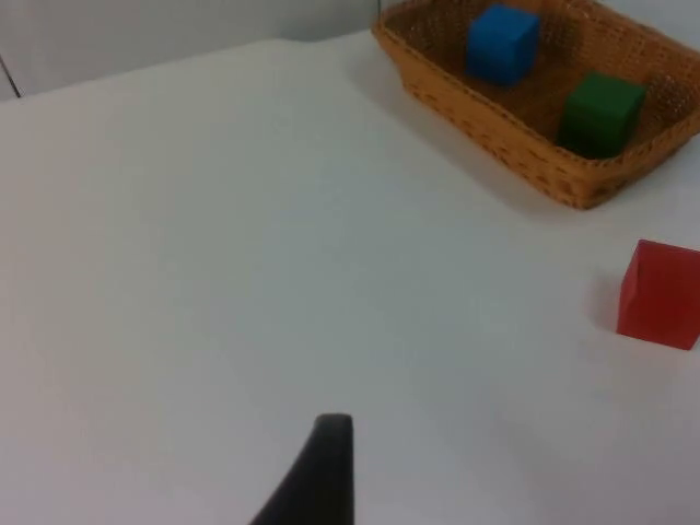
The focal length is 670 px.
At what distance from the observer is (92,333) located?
0.489 m

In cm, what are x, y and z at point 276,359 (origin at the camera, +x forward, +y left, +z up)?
(47.0, 5.5, -6.0)

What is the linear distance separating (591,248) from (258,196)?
0.908ft

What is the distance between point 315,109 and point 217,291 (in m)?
0.236

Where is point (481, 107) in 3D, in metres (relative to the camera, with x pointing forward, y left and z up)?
(0.546, -0.103, 0.135)

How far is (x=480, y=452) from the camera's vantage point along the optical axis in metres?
0.420

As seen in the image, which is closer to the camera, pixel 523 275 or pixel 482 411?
pixel 482 411

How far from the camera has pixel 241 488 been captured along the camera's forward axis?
1.342ft

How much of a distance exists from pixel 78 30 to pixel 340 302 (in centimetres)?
39.7

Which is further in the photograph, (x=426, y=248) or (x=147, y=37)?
(x=147, y=37)

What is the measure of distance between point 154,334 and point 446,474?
0.750 ft

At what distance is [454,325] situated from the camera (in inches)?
19.05

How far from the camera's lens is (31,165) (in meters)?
0.615

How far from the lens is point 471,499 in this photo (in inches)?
15.79

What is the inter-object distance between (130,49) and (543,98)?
1.360 feet

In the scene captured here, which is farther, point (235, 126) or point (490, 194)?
point (235, 126)

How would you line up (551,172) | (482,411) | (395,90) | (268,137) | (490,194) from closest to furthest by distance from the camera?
(482,411), (551,172), (490,194), (268,137), (395,90)

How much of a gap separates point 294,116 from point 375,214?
0.516ft

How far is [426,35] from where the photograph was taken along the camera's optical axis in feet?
2.212

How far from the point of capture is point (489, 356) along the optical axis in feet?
1.528

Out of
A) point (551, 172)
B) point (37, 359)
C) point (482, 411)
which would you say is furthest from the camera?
point (551, 172)

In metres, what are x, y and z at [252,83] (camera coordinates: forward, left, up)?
(0.687, 0.104, 0.195)

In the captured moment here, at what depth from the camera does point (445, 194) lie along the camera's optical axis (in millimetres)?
573
